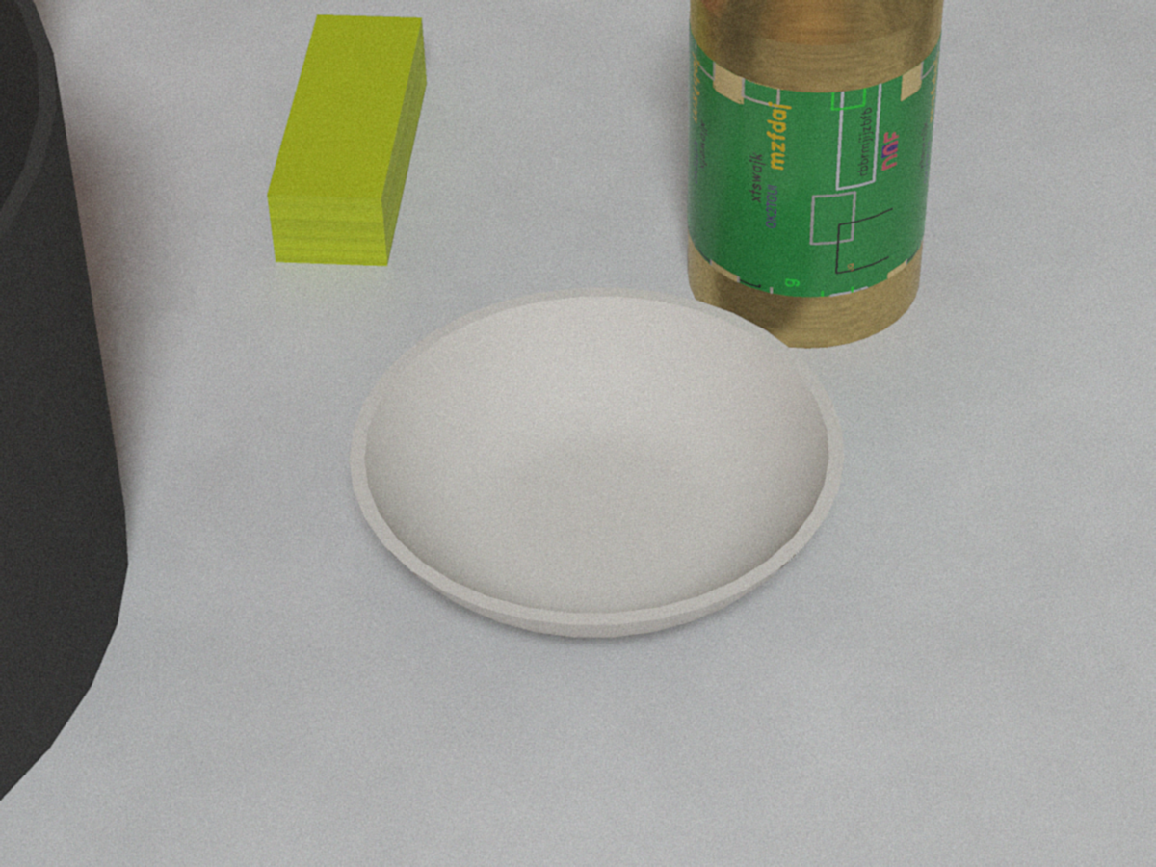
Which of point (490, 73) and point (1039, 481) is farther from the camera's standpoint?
point (490, 73)

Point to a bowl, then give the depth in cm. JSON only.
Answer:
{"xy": [596, 459], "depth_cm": 55.9}

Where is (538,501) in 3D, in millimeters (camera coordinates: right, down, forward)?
(-8, 14, 550)

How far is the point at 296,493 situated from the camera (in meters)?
0.559

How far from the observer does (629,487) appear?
1.812 ft

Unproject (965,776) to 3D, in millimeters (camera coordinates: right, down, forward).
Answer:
(73, 65, 498)

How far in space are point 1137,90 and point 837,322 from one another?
0.127 meters

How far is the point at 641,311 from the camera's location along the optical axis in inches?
22.28

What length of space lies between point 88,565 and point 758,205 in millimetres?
164

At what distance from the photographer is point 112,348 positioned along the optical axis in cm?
59.5

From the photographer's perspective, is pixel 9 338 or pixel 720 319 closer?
pixel 9 338

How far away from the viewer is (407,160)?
25.21 inches

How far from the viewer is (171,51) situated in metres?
0.681

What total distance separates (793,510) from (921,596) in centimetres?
3.2

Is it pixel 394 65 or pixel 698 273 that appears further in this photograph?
pixel 394 65

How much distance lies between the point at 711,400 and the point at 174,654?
12.6 centimetres

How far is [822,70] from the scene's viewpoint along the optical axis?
1.768 feet

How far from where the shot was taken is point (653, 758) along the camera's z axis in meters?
0.503
